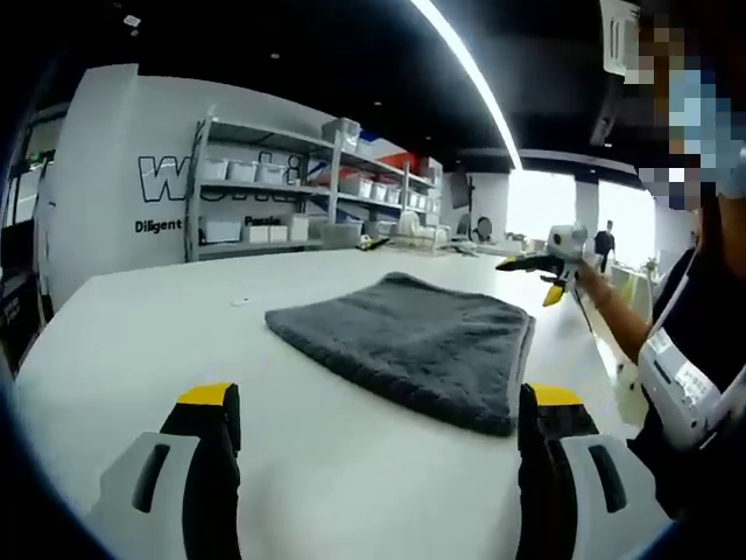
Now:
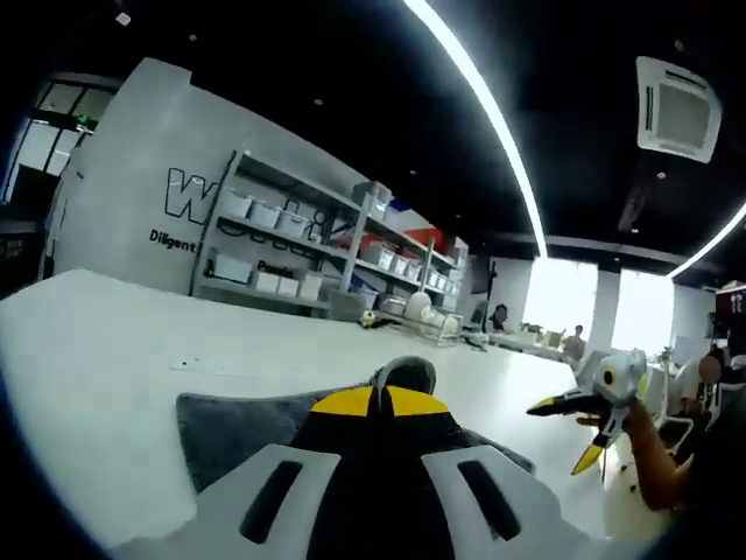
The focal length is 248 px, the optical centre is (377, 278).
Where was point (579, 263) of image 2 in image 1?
[555, 173]
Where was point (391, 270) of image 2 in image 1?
[371, 197]
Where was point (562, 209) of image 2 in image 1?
[533, 125]
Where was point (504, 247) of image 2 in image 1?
[478, 163]
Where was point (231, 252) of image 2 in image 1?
[217, 216]
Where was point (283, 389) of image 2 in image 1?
[330, 295]
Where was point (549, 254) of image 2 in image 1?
[524, 167]
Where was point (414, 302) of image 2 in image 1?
[404, 219]
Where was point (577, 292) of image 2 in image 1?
[556, 200]
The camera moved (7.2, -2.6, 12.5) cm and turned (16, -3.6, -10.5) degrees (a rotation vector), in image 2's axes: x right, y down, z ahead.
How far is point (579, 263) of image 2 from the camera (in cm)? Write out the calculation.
Match in image 1: (555, 173)
Lens distortion: too large to triangulate
Depth ≈ 424.7 cm
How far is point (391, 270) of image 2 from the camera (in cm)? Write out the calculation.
Match in image 1: (371, 197)
Lens distortion: small
Without the rotation = (371, 197) rotated by (-16, 3.6, 10.5) degrees = (395, 270)
Parallax in x = 395 - 391 = 4 px, too small to triangulate
Depth ≈ 327.6 cm
